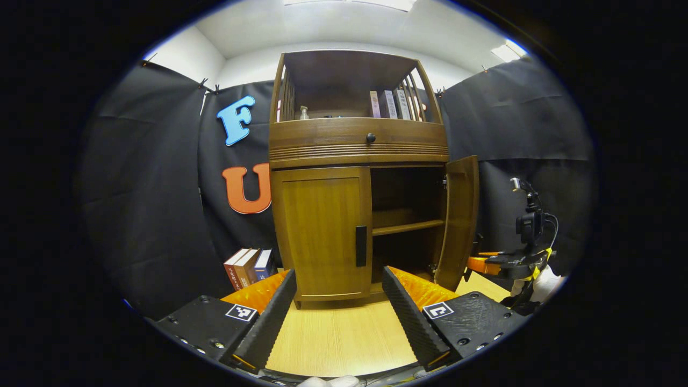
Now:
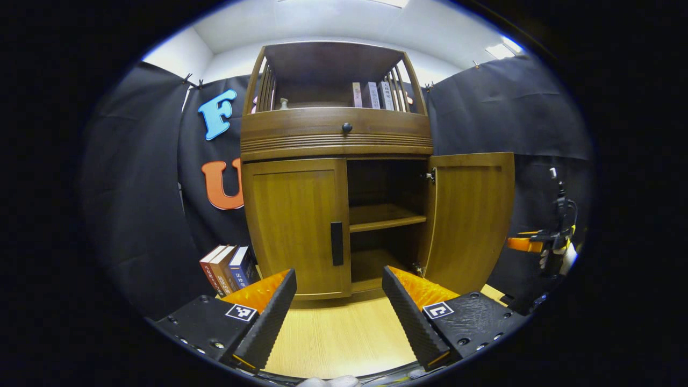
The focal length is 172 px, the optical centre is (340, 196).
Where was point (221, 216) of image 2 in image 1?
[241, 220]
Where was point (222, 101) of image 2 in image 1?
[240, 107]
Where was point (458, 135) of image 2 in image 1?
[471, 140]
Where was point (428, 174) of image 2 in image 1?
[443, 180]
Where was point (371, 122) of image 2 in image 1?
[392, 132]
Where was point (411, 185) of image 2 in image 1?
[428, 191]
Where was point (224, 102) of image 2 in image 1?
[243, 108]
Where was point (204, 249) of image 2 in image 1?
[223, 251]
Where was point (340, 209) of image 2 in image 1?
[364, 214]
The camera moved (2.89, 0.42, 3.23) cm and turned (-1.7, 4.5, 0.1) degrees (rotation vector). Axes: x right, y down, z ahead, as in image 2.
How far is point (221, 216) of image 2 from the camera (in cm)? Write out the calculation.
Same point in image 1: (241, 220)
Lens distortion: too large to triangulate
Depth by eye ~ 75.8 cm
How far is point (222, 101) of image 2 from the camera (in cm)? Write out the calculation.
Same point in image 1: (240, 107)
Lens distortion: too large to triangulate
Depth by eye ~ 66.7 cm
